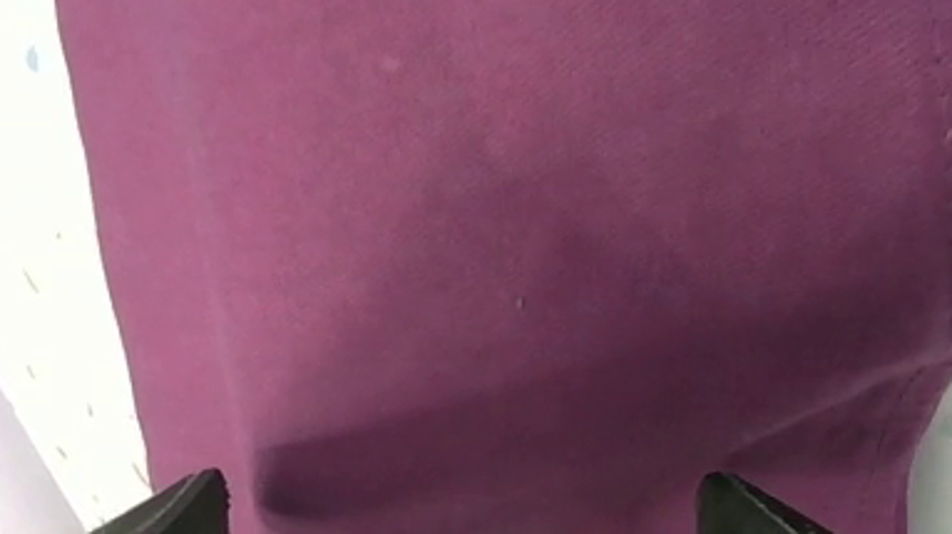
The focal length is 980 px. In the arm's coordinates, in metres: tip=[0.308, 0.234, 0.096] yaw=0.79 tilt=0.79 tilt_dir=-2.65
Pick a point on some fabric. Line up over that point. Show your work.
Fabric: at (575, 140)
Where the gripper would land: (473, 488)
Gap right in the picture ≈ 0.007 m
Gap up in the picture ≈ 0.057 m
Picture right, in the arm's axes = (cos(yaw), sin(yaw)) = (cos(0.79), sin(0.79)) = (0.704, 0.710)
Picture up, in the arm's axes = (-sin(yaw), cos(yaw)) = (-0.710, 0.704)
Move = gap right · picture right + gap up · picture up = 0.007 · (0.704, 0.710) + 0.057 · (-0.710, 0.704) = (-0.036, 0.045) m
New position = tip + move = (0.308, 0.234) + (-0.036, 0.045) = (0.272, 0.279) m
Length of the move = √((-0.036)² + 0.045²) = 0.058 m
Lined up before the move (within 0.02 m)? 0.058 ≥ 0.02, so no
